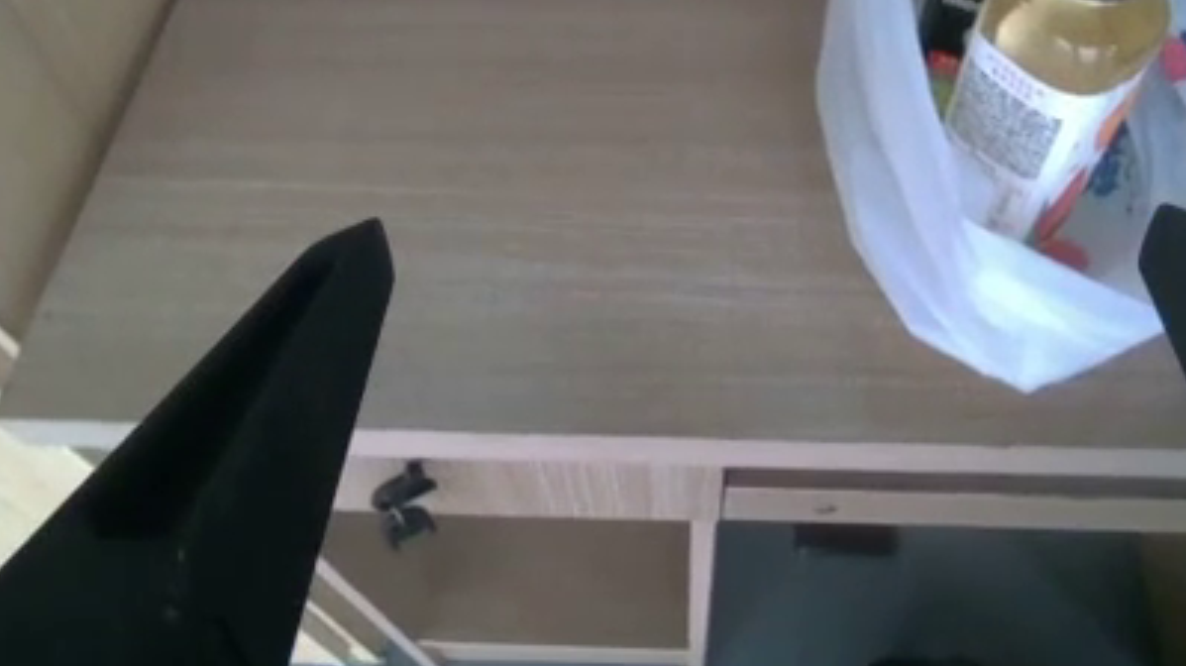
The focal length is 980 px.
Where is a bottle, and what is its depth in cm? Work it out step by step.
Location: (1071, 22)
Edges: (981, 12), (1133, 88)
Apparent size = √((1133 − 981)² + (88 − 12)²) = 170 px
True size ≈ 6.1 cm
Depth = focal length × true size ÷ apparent size = 980 × 6.1 ÷ 170 = 35.2 cm
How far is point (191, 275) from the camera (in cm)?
45.6
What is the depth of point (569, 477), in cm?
49.3
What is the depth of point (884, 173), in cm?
39.7
